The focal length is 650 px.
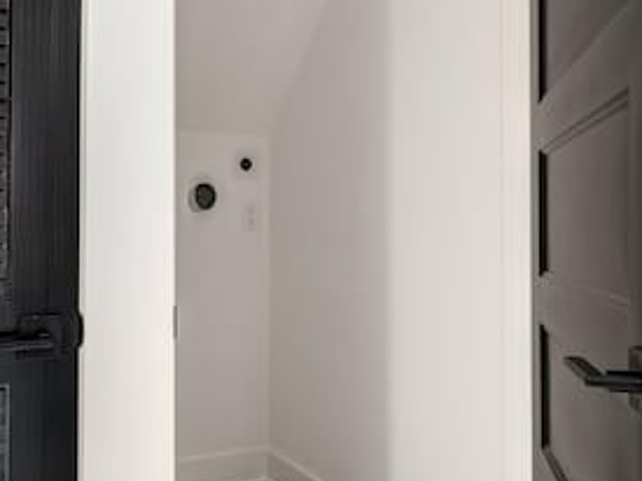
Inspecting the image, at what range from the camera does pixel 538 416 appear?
4.44ft

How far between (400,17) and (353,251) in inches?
31.6

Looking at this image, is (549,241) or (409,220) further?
(409,220)

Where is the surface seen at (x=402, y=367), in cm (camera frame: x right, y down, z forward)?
(24, 40, 213)

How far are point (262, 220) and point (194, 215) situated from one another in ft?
1.09

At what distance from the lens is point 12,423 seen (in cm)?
99

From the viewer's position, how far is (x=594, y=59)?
39.3 inches

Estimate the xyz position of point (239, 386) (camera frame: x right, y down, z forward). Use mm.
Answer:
(-369, 629, 2793)

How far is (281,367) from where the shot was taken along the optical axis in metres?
2.80

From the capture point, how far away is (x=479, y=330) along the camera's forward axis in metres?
1.84

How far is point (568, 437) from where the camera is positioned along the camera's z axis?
3.85 ft

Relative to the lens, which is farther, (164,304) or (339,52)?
(339,52)

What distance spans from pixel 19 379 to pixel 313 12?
193cm

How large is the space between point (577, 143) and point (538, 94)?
275mm

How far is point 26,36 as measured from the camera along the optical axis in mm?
994

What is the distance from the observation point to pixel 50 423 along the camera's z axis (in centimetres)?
102

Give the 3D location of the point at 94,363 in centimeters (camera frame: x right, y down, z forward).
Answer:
(-39, 21, 107)

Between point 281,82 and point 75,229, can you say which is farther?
point 281,82

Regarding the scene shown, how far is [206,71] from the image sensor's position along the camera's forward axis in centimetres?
248

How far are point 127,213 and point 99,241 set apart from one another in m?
0.07

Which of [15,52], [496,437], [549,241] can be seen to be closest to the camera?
[15,52]

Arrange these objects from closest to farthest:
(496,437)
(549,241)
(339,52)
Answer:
1. (549,241)
2. (496,437)
3. (339,52)

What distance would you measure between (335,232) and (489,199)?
78cm
